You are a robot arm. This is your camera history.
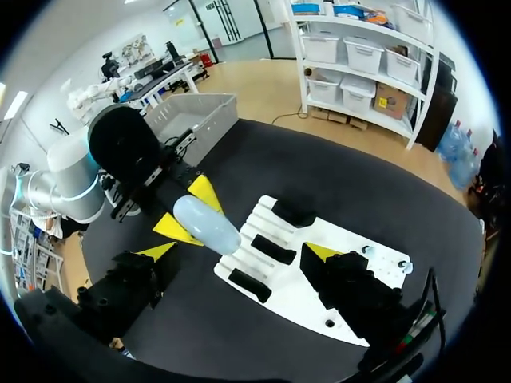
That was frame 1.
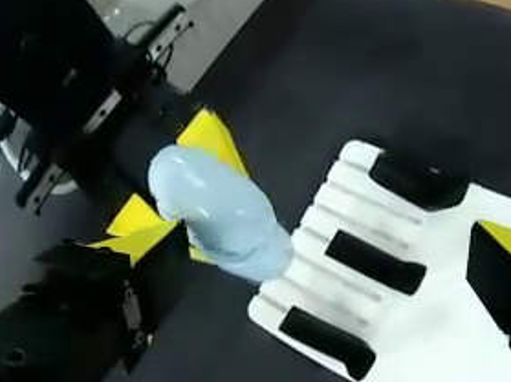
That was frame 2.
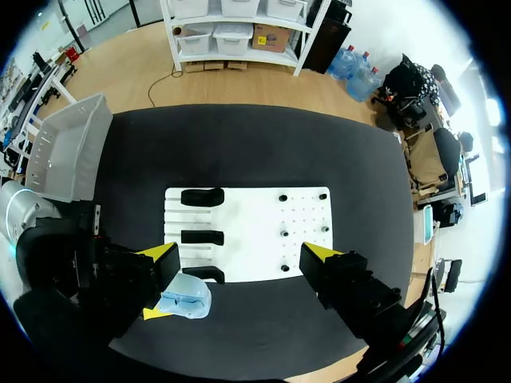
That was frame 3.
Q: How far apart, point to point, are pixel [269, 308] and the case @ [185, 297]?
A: 21.7 centimetres
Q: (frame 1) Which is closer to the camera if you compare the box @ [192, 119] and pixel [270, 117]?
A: the box @ [192, 119]
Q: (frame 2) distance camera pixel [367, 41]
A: 32.8 centimetres
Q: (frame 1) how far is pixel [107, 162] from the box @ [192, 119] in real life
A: 46.1 centimetres
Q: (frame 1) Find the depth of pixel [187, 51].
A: 344.2 centimetres
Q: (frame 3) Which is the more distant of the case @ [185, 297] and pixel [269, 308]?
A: pixel [269, 308]
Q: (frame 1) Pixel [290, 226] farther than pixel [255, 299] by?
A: 4.5 centimetres
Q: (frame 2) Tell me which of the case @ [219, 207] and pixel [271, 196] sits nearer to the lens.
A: the case @ [219, 207]
